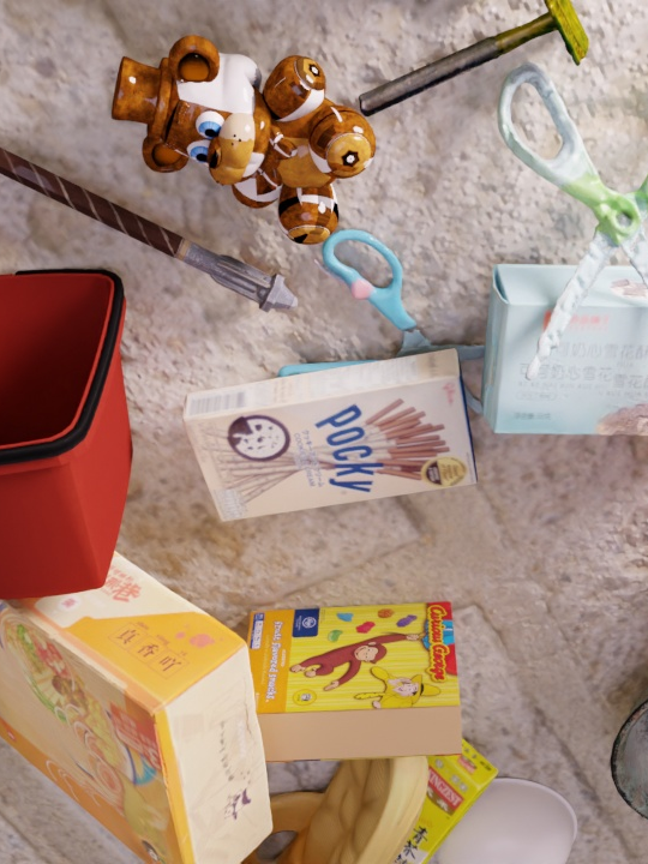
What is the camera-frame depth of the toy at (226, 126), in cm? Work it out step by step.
Edges: (123, 59), (355, 176)
Physical span across the line of sight ≈ 11.9 cm
Span in pixels = √((355 − 123)² + (176 − 59)²) = 260 px
Focal length ≈ 1100 px
Depth = focal length × physical span / span in pixels = 1100 × 11.9 / 260 = 50.3 cm
